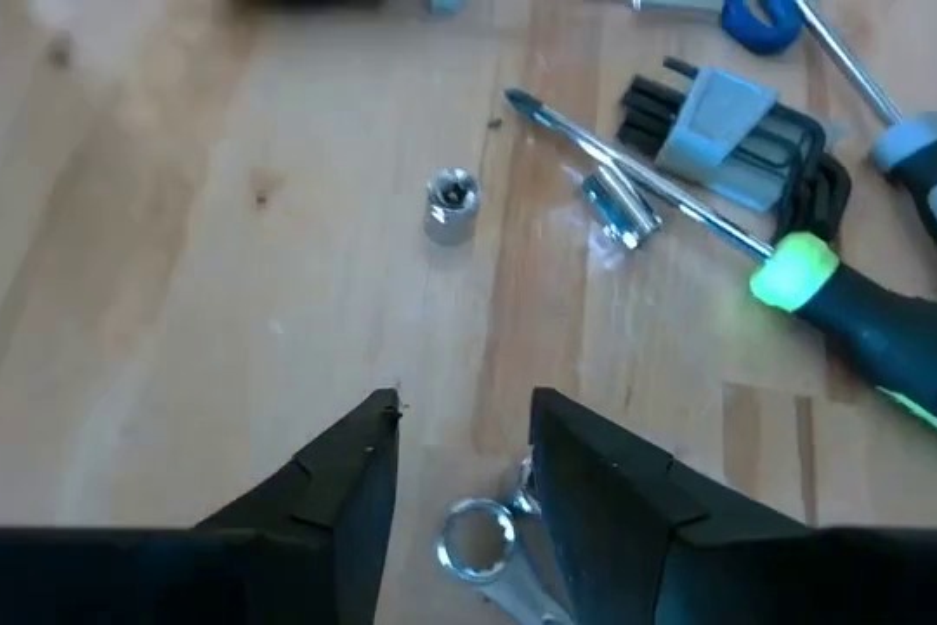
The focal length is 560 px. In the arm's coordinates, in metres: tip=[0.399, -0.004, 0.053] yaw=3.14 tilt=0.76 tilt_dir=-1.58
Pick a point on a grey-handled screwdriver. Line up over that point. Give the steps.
Grey-handled screwdriver: at (915, 153)
Where the gripper would land: (454, 460)
Gap right in the image ≈ 0.156 m
Gap up in the image ≈ 0.097 m
Image right, in the arm's axes = (cos(yaw), sin(yaw)) = (cos(3.14), sin(3.14)) = (-1.000, 0.002)
Image up, in the arm's axes = (-sin(yaw), cos(yaw)) = (-0.002, -1.000)
Move = gap right * image right + gap up * image up = 0.156 * (-1.000, 0.002) + 0.097 * (-0.002, -1.000) = (-0.156, -0.097) m
Goal = tip + move = (0.399, -0.004) + (-0.156, -0.097) = (0.243, -0.101) m
Distance to move = sqrt((-0.156)^2 + (-0.097)^2) = 0.184 m
Lined up to begin with (within 0.02 m)? 0.184 >= 0.02, so no
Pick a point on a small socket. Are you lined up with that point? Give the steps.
Small socket: at (453, 184)
Where the gripper would land: (454, 460)
Gap right in the image ≈ 0.002 m
Gap up in the image ≈ 0.089 m
Image right, in the arm's axes = (cos(yaw), sin(yaw)) = (cos(3.14), sin(3.14)) = (-1.000, 0.002)
Image up, in the arm's axes = (-sin(yaw), cos(yaw)) = (-0.002, -1.000)
Move = gap right * image right + gap up * image up = 0.002 * (-1.000, 0.002) + 0.089 * (-0.002, -1.000) = (-0.002, -0.089) m
Goal = tip + move = (0.399, -0.004) + (-0.002, -0.089) = (0.397, -0.093) m
Distance to move = sqrt((-0.002)^2 + (-0.089)^2) = 0.089 m
Lined up (within 0.02 m)? 0.089 >= 0.02, so no
